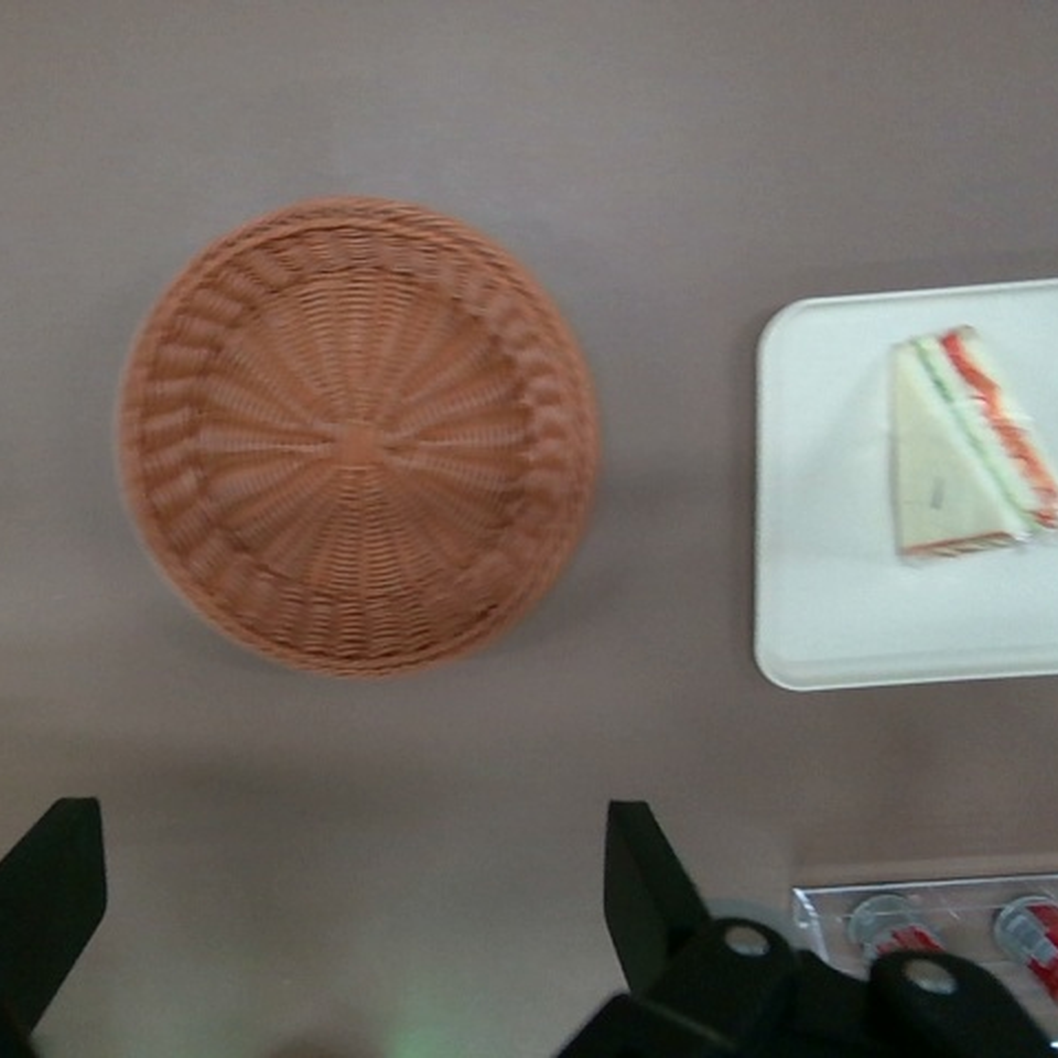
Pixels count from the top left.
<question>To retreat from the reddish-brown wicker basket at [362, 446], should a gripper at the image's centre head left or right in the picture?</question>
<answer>right</answer>
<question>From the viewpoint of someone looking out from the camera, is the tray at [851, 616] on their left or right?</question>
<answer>right</answer>
